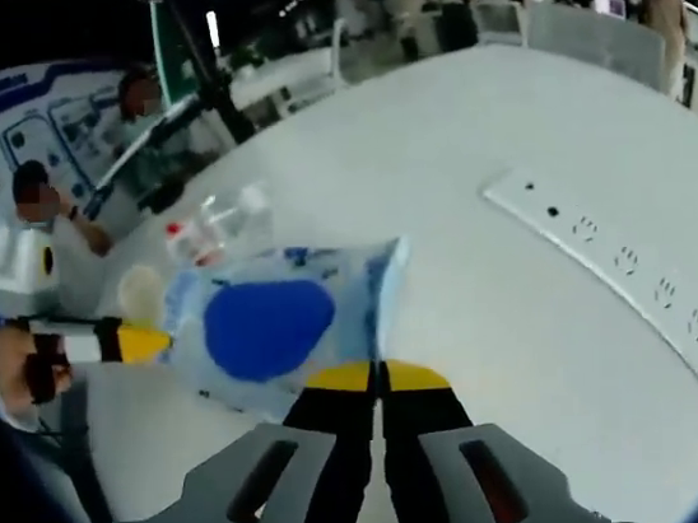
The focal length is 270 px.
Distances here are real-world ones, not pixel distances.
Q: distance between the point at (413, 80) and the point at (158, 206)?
0.567m
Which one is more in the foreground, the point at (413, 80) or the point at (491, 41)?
the point at (413, 80)
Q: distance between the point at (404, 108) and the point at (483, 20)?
2.242m
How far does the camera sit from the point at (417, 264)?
0.179m
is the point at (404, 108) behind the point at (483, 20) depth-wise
no
